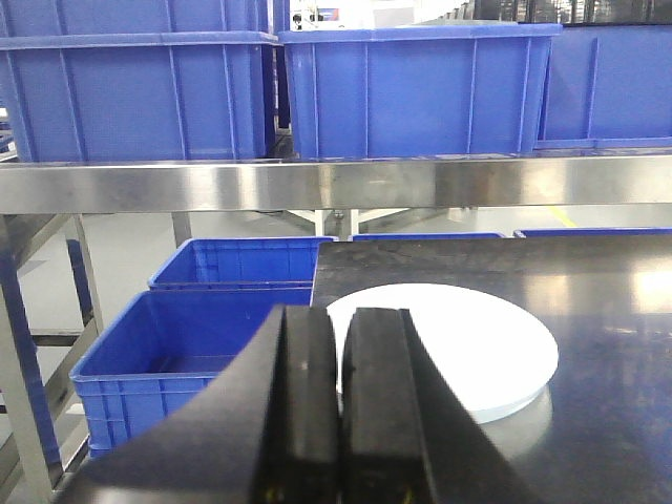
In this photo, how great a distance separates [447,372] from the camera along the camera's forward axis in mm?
397

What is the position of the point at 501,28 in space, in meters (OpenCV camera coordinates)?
(0.207, -0.233, 0.608)

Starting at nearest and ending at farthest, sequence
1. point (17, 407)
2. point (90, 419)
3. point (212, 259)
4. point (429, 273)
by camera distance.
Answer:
point (429, 273) → point (17, 407) → point (90, 419) → point (212, 259)

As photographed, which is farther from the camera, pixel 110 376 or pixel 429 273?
pixel 110 376

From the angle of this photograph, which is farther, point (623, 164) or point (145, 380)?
point (145, 380)

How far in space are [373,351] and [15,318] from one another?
31.08 inches

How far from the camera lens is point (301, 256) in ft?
4.58

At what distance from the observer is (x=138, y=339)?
110.7cm

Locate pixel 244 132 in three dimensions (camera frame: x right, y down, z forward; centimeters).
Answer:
(-9.9, -12.2, 65.4)

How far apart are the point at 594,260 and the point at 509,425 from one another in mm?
325

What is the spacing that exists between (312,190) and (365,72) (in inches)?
6.19

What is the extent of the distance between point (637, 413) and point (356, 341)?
1.108ft

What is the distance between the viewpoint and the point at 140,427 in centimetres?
89.9

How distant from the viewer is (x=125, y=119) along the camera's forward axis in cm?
65.2

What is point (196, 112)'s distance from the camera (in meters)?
0.65

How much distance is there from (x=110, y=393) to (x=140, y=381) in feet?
0.17

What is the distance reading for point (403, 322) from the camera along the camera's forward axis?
0.10m

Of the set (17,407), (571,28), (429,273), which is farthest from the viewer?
(17,407)

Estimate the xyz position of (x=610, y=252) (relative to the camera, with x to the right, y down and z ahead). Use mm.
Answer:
(339, 27, 617)

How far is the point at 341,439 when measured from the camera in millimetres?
82

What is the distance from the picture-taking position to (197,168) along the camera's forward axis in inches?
25.12

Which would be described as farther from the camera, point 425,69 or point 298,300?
point 298,300

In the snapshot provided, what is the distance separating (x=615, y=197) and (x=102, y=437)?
86.9 centimetres
